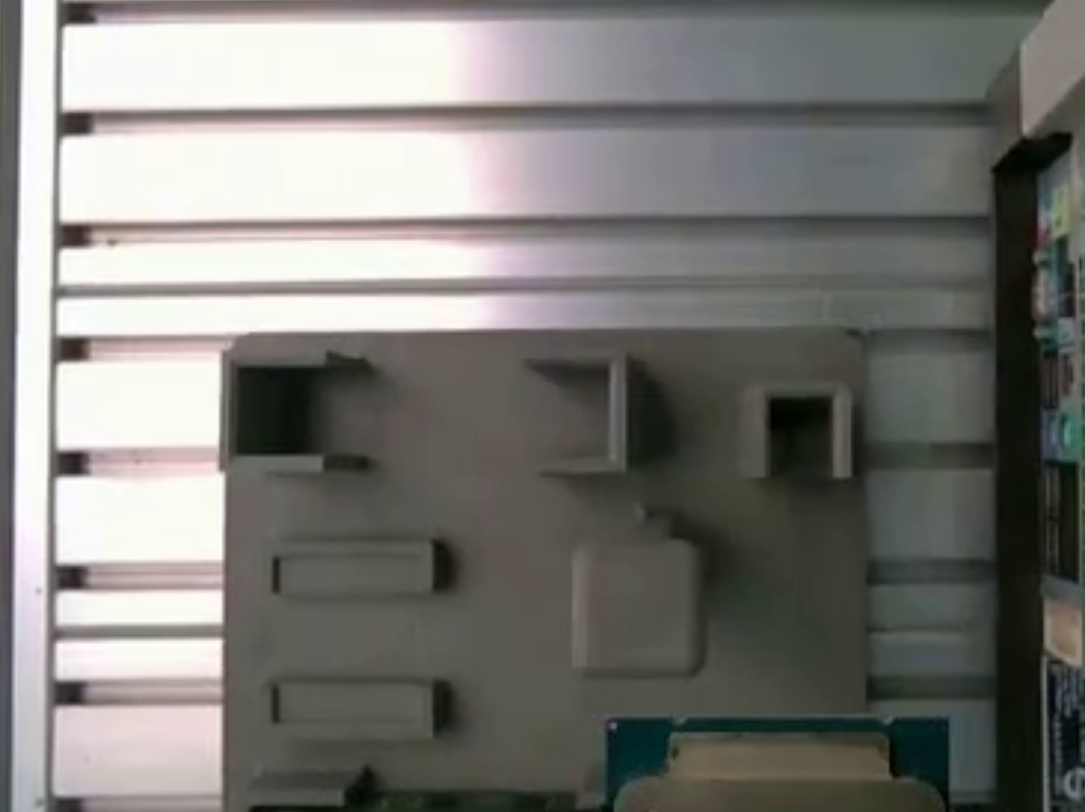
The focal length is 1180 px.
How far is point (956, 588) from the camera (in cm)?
40.6
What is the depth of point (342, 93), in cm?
41.3
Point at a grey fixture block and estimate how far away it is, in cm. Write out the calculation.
Pixel: (505, 543)
Edge pixels: (226, 638), (864, 632)
Size in the image = sqrt((864 - 226)^2 + (638 - 632)^2) = 638 px
Actual size: about 21.6 cm
Distance from the camera = focal length * actual size / size in the image = 1180 * 21.6 / 638 = 39.9 cm
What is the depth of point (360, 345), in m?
0.40
